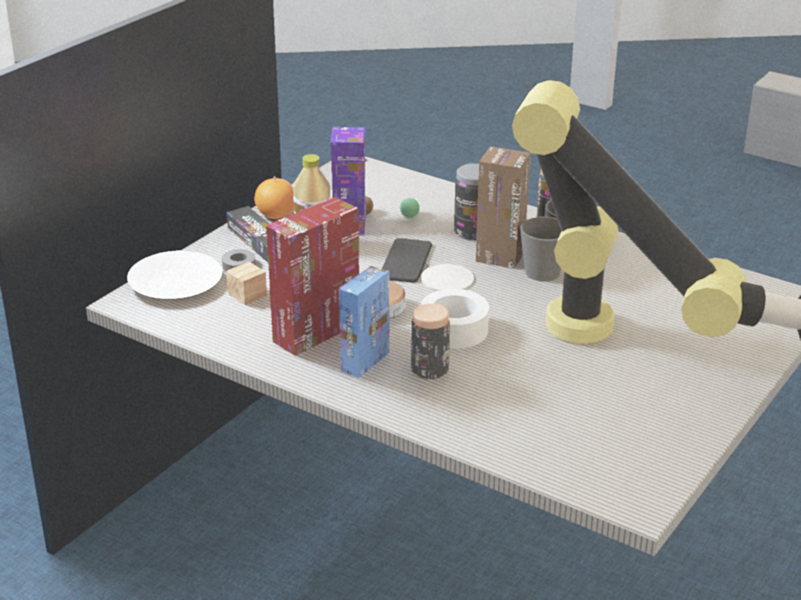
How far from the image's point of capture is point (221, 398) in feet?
10.41

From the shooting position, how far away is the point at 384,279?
85.82 inches

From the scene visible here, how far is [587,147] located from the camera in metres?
2.12

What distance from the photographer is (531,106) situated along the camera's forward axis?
6.926 feet

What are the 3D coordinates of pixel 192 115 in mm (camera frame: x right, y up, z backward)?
(-428, 380, -2782)

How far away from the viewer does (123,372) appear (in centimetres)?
284.0

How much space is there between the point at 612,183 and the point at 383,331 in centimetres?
44.3

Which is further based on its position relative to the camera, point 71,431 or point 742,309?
point 71,431

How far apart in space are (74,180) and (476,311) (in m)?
0.82

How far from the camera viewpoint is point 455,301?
2.35 m

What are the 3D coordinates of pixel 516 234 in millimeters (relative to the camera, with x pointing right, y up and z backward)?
(212, 120, -2473)

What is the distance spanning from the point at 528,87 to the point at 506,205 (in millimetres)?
2635

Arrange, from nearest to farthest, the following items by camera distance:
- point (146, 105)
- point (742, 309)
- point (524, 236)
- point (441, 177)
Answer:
1. point (742, 309)
2. point (524, 236)
3. point (146, 105)
4. point (441, 177)

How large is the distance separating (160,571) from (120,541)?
13.4cm

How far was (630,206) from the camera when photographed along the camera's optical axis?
210.1 cm

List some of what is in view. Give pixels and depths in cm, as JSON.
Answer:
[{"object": "coaster", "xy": [447, 277], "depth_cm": 247.5}, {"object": "box", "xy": [350, 168], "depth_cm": 254.6}]

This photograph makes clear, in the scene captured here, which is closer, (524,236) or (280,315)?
(280,315)

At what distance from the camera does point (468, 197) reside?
255.3 centimetres
